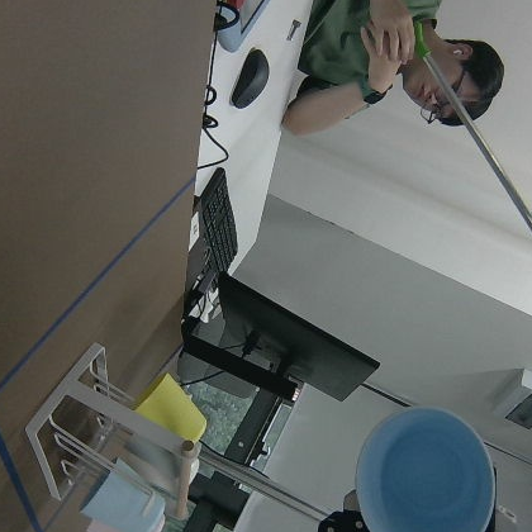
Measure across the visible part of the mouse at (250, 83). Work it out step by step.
Actual span ≈ 11.5 cm
Opposite edges: (240, 107), (263, 53)
Apparent span = √((263 − 240)² + (107 − 53)²) = 59 px
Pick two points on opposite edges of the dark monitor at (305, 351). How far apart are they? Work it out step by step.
Actual span ≈ 31.3 cm
Opposite edges: (220, 302), (360, 383)
Apparent span = √((360 − 220)² + (383 − 302)²) = 162 px
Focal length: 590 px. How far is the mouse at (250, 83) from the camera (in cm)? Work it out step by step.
Depth = focal length × actual span / apparent span = 590 × 11.5 / 59 = 115.0 cm
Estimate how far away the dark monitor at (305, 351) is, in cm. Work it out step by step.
Depth = focal length × actual span / apparent span = 590 × 31.3 / 162 = 114.0 cm
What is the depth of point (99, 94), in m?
0.495
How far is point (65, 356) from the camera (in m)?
0.612
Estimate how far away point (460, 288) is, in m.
2.371
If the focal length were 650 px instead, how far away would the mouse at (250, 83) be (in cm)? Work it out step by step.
Depth = focal length × actual span / apparent span = 650 × 11.5 / 59 = 126.7 cm
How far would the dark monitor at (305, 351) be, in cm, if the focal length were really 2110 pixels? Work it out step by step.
Depth = focal length × actual span / apparent span = 2110 × 31.3 / 162 = 407.7 cm
